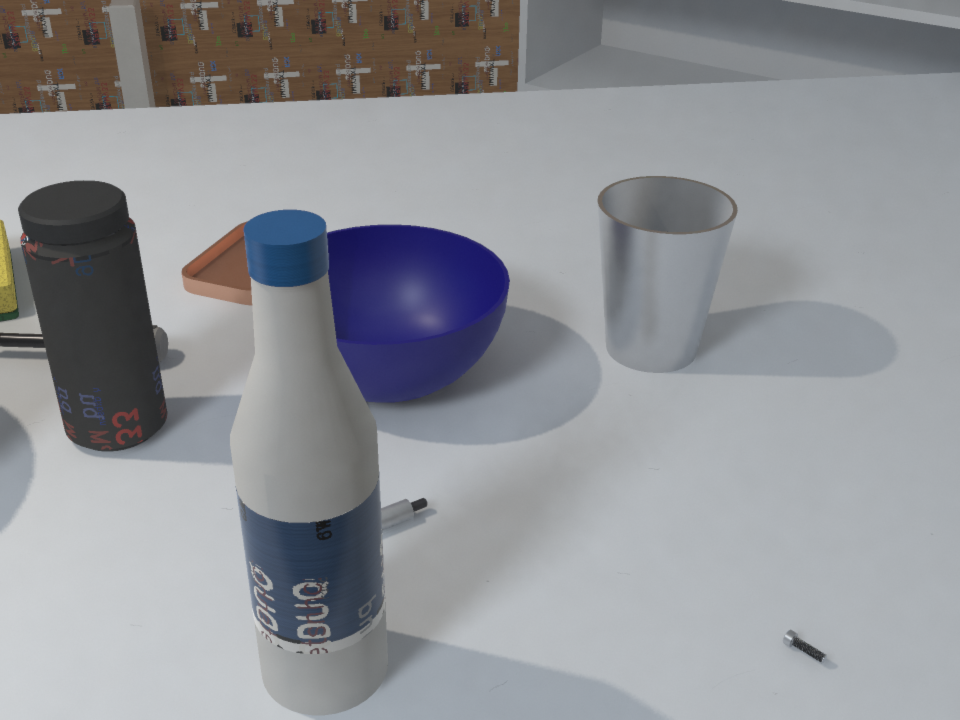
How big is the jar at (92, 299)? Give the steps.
Physical size: about 15.8 cm
Edges: (65, 182), (127, 447)
Apparent size = sqrt((127 - 65)^2 + (447 - 182)^2) = 272 px
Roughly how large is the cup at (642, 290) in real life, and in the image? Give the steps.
Physical size: about 13.2 cm
Edges: (622, 364), (675, 177)
Apparent size = sqrt((675 - 622)^2 + (364 - 177)^2) = 194 px
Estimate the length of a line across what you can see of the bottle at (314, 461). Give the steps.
Physical size: about 5.7 cm
Edges: (233, 466), (377, 458)
Apparent size = sqrt((377 - 233)^2 + (466 - 458)^2) = 144 px
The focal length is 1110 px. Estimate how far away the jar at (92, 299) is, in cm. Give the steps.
Depth = focal length * physical size / apparent size = 1110 * 15.8 / 272 = 64.5 cm
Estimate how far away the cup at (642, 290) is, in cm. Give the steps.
Depth = focal length * physical size / apparent size = 1110 * 13.2 / 194 = 75.5 cm
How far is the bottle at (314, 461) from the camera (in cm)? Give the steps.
Depth = focal length * physical size / apparent size = 1110 * 5.7 / 144 = 43.9 cm
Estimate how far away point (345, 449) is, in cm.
43.8
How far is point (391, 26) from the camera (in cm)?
289.8
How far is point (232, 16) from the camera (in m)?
2.803
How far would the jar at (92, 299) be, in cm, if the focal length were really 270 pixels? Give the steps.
Depth = focal length * physical size / apparent size = 270 * 15.8 / 272 = 15.7 cm
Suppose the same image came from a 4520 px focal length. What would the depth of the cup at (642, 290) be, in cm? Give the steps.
Depth = focal length * physical size / apparent size = 4520 * 13.2 / 194 = 307.5 cm
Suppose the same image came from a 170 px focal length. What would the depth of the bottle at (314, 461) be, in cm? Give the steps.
Depth = focal length * physical size / apparent size = 170 * 5.7 / 144 = 6.7 cm
